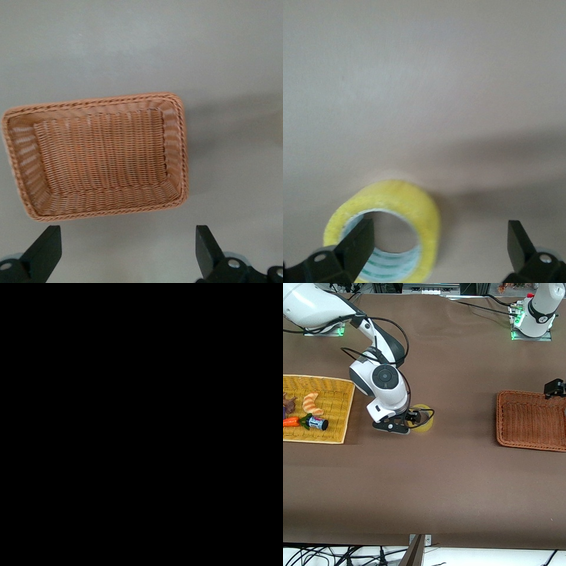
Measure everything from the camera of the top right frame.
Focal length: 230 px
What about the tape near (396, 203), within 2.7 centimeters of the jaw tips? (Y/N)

N

